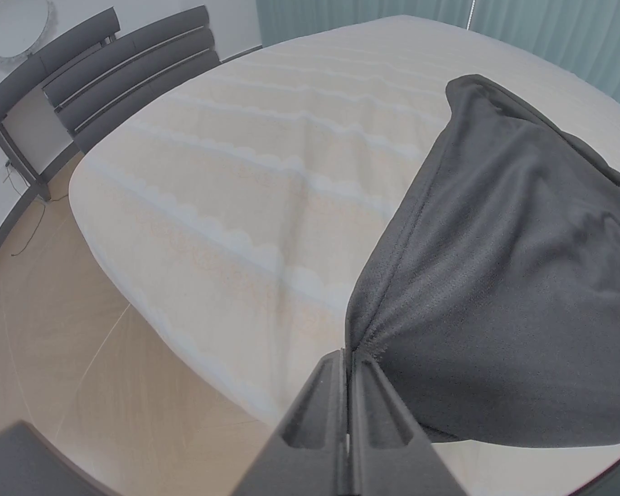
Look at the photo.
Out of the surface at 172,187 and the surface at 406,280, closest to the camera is the surface at 406,280.
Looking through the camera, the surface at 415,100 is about 247 mm away.
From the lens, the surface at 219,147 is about 222 mm away.
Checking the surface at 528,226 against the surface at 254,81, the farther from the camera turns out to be the surface at 254,81.
